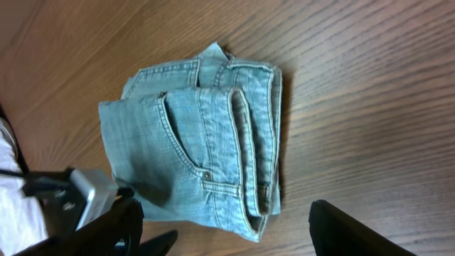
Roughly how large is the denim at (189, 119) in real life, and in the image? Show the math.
Physical size ≈ 19.5 cm
Edges: (188, 219), (190, 59)
Size in the image = √((190 - 188)² + (219 - 59)²) = 160 px
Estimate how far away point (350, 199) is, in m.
0.256
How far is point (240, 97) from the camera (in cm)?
22.4
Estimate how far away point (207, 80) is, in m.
0.255
